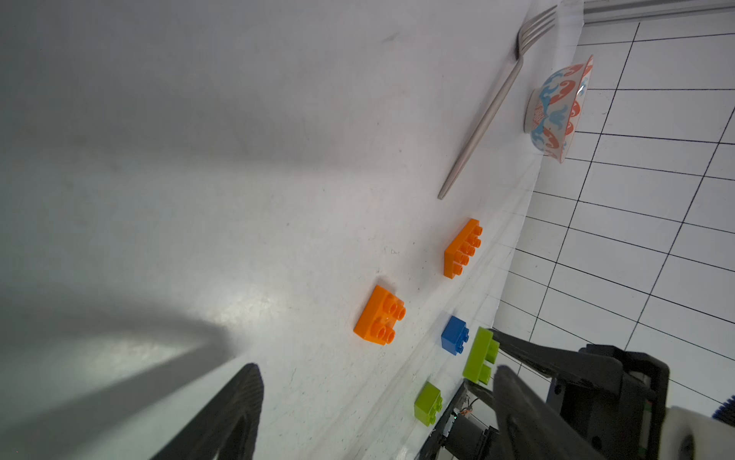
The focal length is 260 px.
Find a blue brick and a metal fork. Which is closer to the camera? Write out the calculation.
Blue brick: pixel (455, 334), depth ≈ 32.8 cm
Metal fork: pixel (542, 23), depth ≈ 26.8 cm
Comparison: 26.8 < 32.8
Answer: metal fork
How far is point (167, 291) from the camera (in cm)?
7.8
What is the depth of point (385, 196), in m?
0.15
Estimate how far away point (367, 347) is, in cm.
18.6
